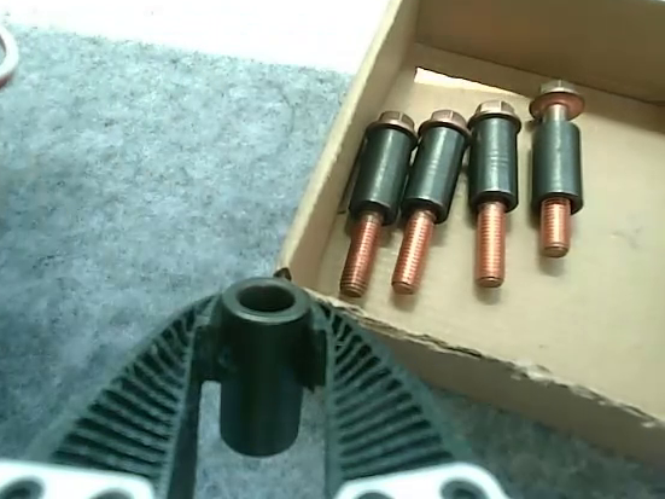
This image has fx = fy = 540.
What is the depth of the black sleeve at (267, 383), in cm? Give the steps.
True size ≈ 4.0 cm
Edge pixels: (267, 278), (267, 456)
Size in pixels = 456 - 278 = 178 px
Depth = focal length × true size / size in pixels = 540 × 4.0 / 178 = 12.1 cm
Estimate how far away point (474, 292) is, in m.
0.194
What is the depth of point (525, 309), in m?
0.191
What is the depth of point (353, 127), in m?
0.181
